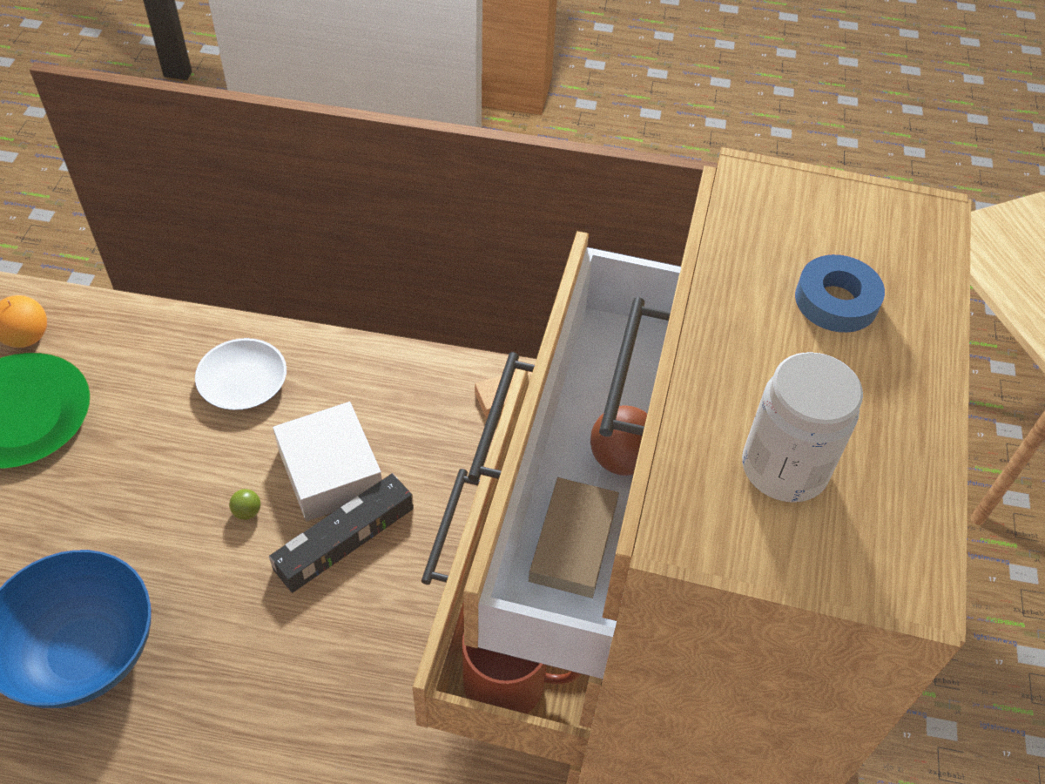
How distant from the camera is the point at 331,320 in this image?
2075mm

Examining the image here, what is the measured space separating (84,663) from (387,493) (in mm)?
411

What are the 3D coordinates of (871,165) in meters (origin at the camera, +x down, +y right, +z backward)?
(-0.584, 0.901, -2.883)

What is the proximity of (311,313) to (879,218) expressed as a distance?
51.08 inches

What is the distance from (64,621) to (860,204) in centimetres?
102.8

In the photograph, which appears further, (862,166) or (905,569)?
(862,166)

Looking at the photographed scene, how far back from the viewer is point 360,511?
4.656 ft

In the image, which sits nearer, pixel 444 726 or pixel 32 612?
pixel 444 726

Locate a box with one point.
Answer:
(326, 459)

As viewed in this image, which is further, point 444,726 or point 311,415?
point 311,415

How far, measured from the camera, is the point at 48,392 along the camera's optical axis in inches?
61.20

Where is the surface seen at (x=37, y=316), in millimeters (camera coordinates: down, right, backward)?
(-106, -684, -1575)

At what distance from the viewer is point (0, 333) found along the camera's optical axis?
1558mm

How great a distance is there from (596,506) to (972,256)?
4.334ft

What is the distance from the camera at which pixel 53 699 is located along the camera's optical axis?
127.5 cm

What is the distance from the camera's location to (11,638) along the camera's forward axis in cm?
131.1

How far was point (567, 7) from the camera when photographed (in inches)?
127.88

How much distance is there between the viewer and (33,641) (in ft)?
4.359
